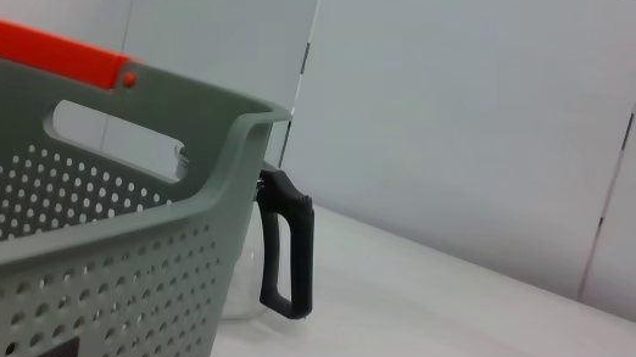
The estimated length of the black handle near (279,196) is 10.7 cm.
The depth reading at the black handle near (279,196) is 55.4 cm.
